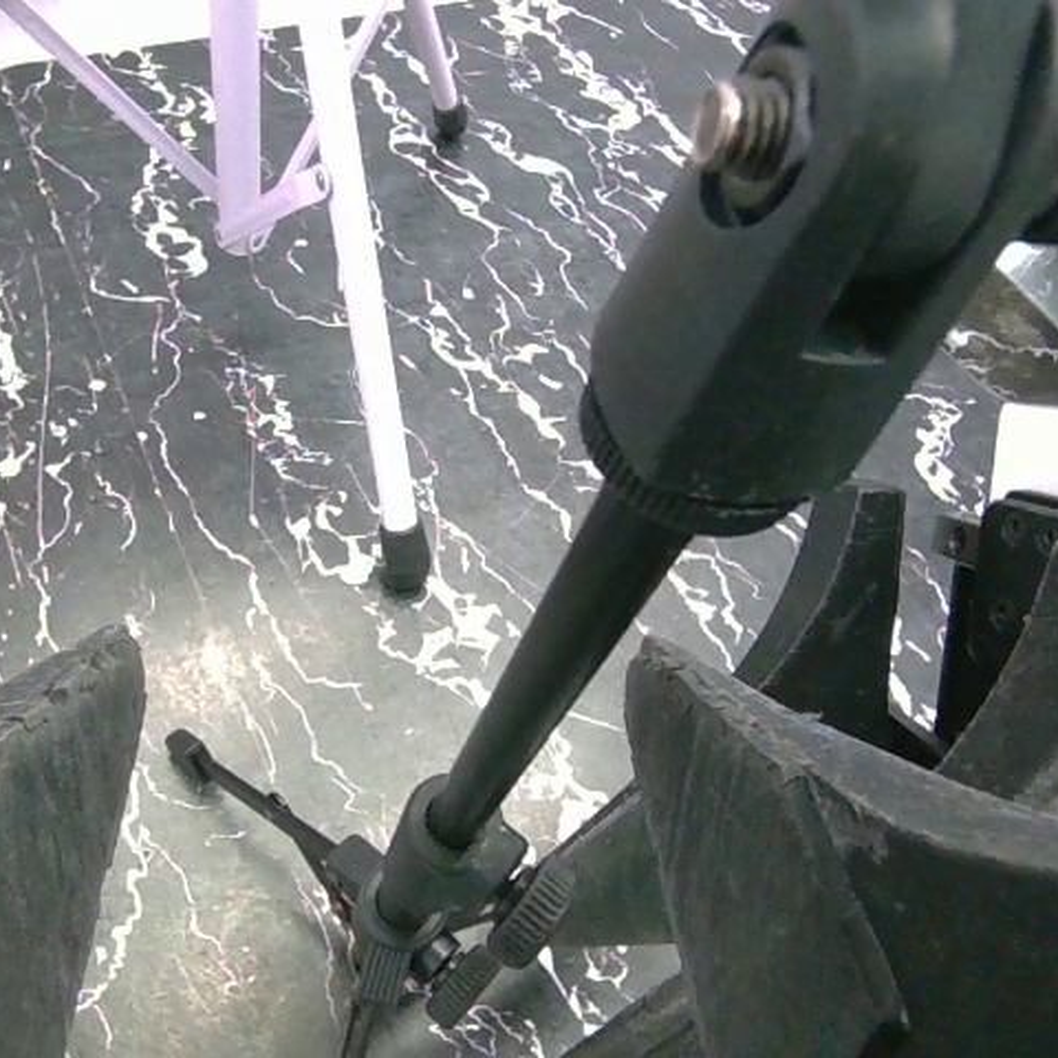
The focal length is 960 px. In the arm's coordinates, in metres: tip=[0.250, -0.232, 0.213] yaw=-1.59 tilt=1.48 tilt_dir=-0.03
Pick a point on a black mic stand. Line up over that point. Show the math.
Black mic stand: at (536, 662)
Going straight down, the gripper lands at: (314, 932)
Gap right in the image ≈ 0.015 m
Gap up in the image ≈ -0.018 m (measured in the arm's xy plane; from this camera angle, the point appears above the landing spot)
Image right, in the arm's axes = (cos(yaw), sin(yaw)) = (cos(-1.59), sin(-1.59)) = (-0.019, -1.000)
Image up, in the arm's axes = (-sin(yaw), cos(yaw)) = (1.000, -0.019)
Move = gap right × image right + gap up × image up = 0.015 × (-0.019, -1.000) + (-0.018) × (1.000, -0.019) = (-0.018, -0.015) m
New position = tip + move = (0.250, -0.232) + (-0.018, -0.015) = (0.232, -0.247) m
Length of the move = √((-0.018)² + (-0.015)²) = 0.023 m
Lined up already (within 0.02 m)? 0.023 ≥ 0.02, so no
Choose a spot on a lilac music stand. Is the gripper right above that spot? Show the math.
Lilac music stand: at (360, 287)
Going straight down, the gripper lands at: (314, 932)
Gap right in the image ≈ -0.001 m
Gap up in the image ≈ 0.185 m
Image right, in the arm's axes = (cos(yaw), sin(yaw)) = (cos(-1.59), sin(-1.59)) = (-0.019, -1.000)
Image up, in the arm's axes = (-sin(yaw), cos(yaw)) = (1.000, -0.019)
Move = gap right × image right + gap up × image up = -0.001 × (-0.019, -1.000) + 0.185 × (1.000, -0.019) = (0.185, -0.003) m
New position = tip + move = (0.250, -0.232) + (0.185, -0.003) = (0.435, -0.235) m
Length of the move = √(0.185² + (-0.003)²) = 0.185 m
Lined up (within 0.02 m)? 0.185 ≥ 0.02, so no
